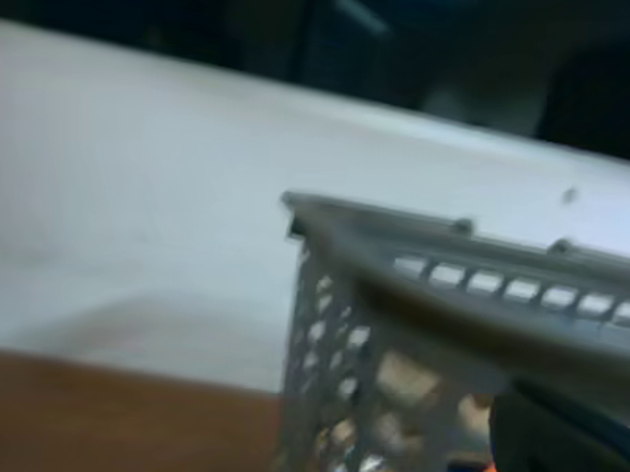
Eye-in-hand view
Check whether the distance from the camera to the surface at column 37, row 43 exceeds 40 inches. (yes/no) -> No
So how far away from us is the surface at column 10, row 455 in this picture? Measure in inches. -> 16.5 inches
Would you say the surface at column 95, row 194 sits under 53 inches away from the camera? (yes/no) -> Yes
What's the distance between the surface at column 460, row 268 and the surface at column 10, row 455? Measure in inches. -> 16.8 inches
